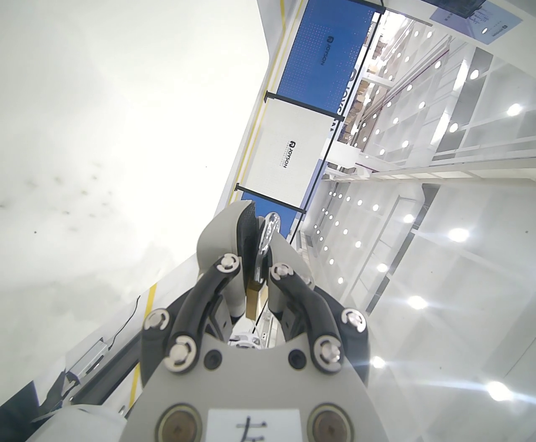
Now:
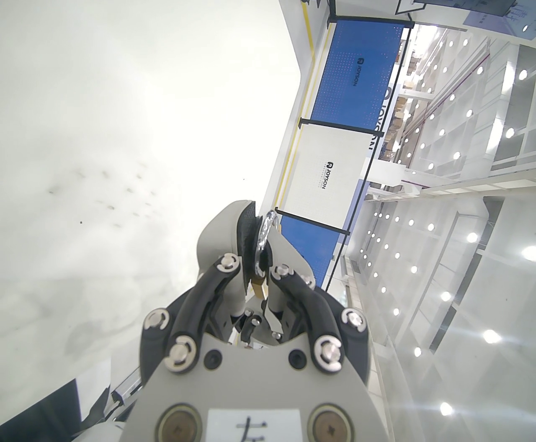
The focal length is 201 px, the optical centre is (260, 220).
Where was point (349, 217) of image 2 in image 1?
[307, 196]
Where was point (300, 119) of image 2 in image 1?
[266, 93]
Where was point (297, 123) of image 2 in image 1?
[263, 96]
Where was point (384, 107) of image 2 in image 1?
[348, 89]
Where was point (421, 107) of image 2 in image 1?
[381, 93]
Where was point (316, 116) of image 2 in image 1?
[282, 91]
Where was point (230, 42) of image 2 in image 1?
[196, 27]
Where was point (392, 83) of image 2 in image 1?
[358, 65]
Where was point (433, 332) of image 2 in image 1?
[369, 297]
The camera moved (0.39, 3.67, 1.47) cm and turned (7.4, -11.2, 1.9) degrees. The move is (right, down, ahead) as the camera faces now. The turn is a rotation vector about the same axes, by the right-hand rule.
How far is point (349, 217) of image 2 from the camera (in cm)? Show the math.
Same point in image 1: (307, 196)
Lens distortion: small
Corrected for the turn = (307, 196) rotated by (-7.4, 11.2, -1.9) degrees = (350, 219)
Shift in y = 219 − 217 = 2 px, too small to triangulate
Depth ≈ 296.2 cm
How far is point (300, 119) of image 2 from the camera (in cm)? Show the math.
Same point in image 1: (266, 93)
Lens distortion: small
Corrected for the turn = (266, 93) rotated by (-7.4, 11.2, -1.9) degrees = (301, 124)
Shift in y = 124 − 119 = 5 px, too small to triangulate
Depth ≈ 300.8 cm
